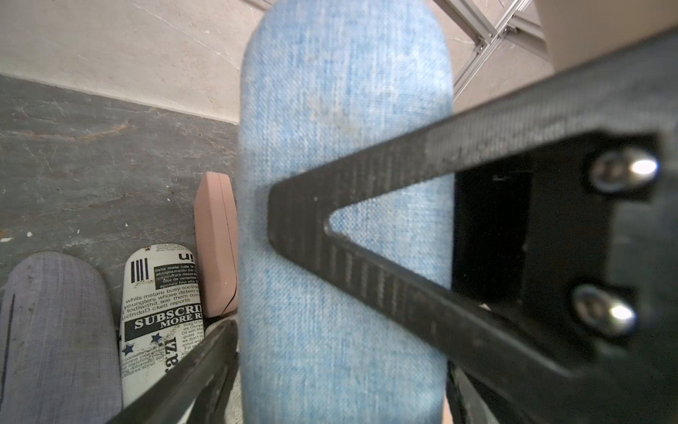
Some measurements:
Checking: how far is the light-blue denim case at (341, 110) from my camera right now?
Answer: The depth is 5.5 cm.
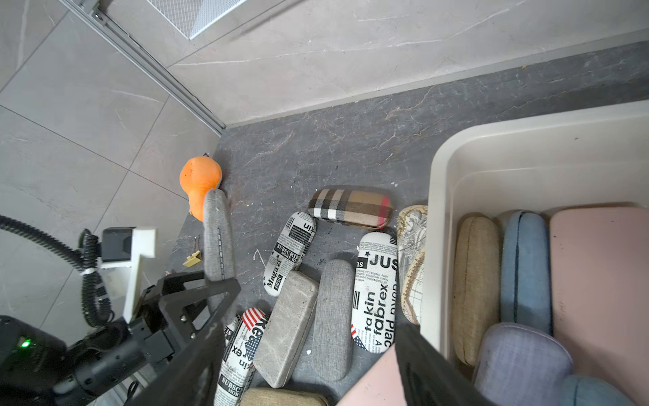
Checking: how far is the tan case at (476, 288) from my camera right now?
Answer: The depth is 24.7 cm.
